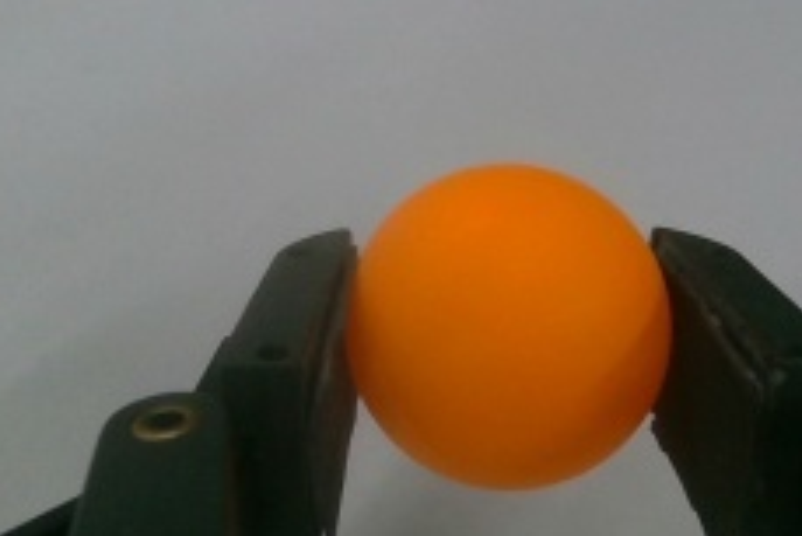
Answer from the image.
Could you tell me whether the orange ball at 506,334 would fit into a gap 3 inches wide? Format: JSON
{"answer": true}
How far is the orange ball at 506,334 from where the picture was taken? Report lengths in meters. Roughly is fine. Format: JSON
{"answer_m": 0.07}
